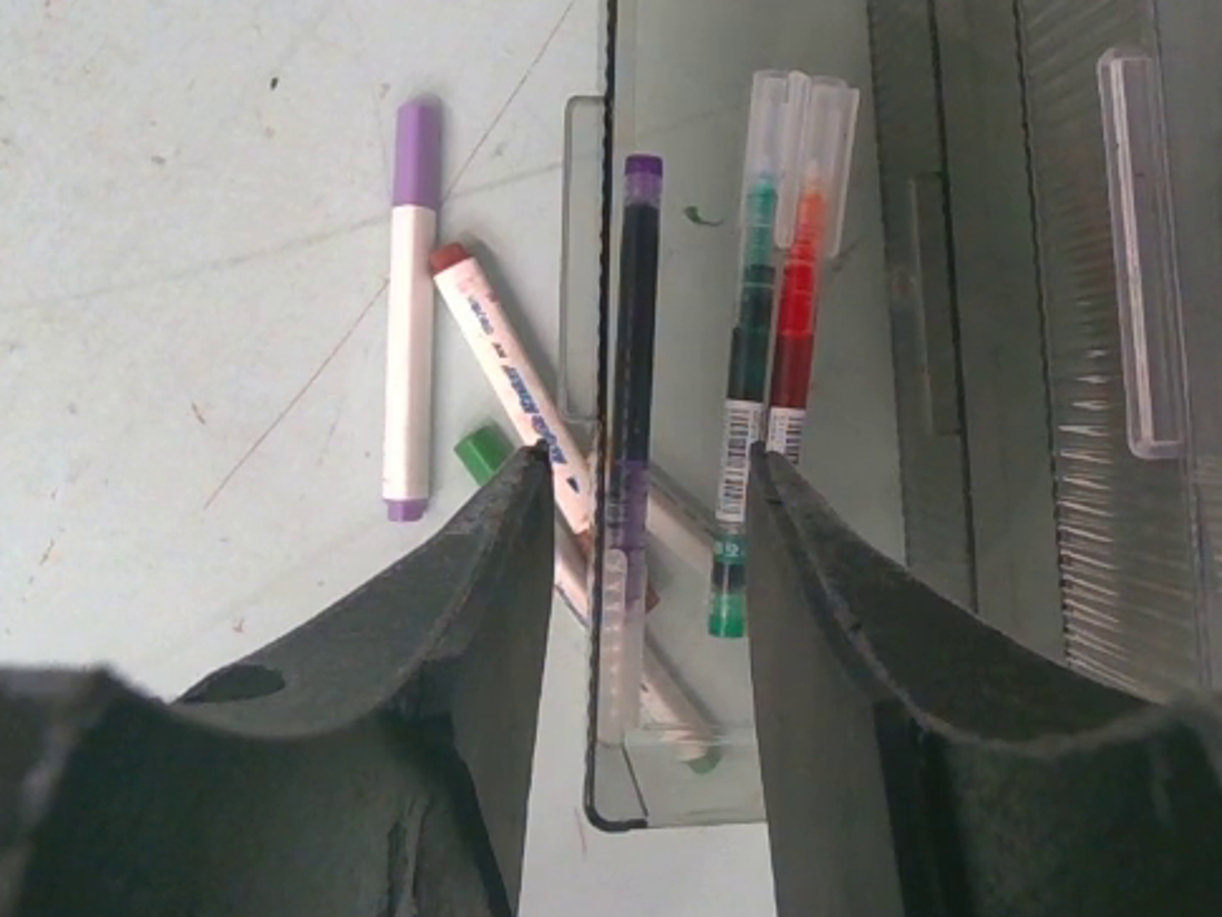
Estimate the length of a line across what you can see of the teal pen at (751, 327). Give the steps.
True size ≈ 14.1 cm
Edge pixels: (716, 636), (781, 73)
Size in pixels = sqrt((781 - 716)^2 + (636 - 73)^2) = 567 px
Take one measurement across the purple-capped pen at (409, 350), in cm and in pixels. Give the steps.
True size ≈ 12.3 cm
Edge pixels: (404, 520), (418, 102)
Size in pixels = sqrt((418 - 404)^2 + (520 - 102)^2) = 418 px
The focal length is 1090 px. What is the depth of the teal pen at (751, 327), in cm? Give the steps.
Distance = focal length * true size / size in pixels = 1090 * 14.1 / 567 = 27.1 cm
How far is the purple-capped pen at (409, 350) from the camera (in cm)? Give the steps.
Distance = focal length * true size / size in pixels = 1090 * 12.3 / 418 = 32.1 cm
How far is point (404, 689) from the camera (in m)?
0.07
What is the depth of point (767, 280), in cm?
27.3
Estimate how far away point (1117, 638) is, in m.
0.20
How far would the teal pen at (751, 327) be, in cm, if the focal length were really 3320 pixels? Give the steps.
Distance = focal length * true size / size in pixels = 3320 * 14.1 / 567 = 82.6 cm
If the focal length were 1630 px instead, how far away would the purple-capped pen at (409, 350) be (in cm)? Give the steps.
Distance = focal length * true size / size in pixels = 1630 * 12.3 / 418 = 48.0 cm
